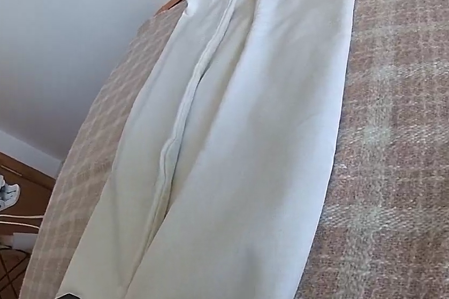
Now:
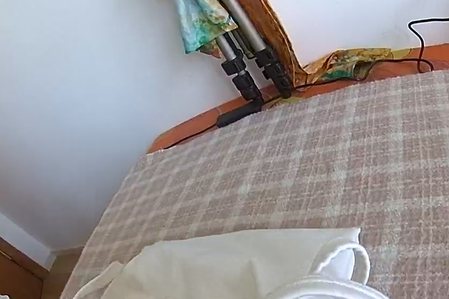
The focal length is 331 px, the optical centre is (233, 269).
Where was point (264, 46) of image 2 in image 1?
out of view
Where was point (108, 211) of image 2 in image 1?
[113, 70]
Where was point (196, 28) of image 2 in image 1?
out of view
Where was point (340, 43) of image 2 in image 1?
out of view
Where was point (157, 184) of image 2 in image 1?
[160, 31]
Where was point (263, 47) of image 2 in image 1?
out of view
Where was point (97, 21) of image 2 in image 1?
out of view
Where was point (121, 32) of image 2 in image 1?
out of view
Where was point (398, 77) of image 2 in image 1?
out of view
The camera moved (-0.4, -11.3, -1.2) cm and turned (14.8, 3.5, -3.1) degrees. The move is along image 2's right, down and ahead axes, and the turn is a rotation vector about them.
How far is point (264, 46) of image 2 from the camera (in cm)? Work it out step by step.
Same point in image 1: out of view, so can't triangulate
Depth by eye ≈ 32.4 cm
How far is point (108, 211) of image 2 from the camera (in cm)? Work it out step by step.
Same point in image 1: (113, 70)
Lens distortion: too large to triangulate
Depth by eye ≈ 50.0 cm
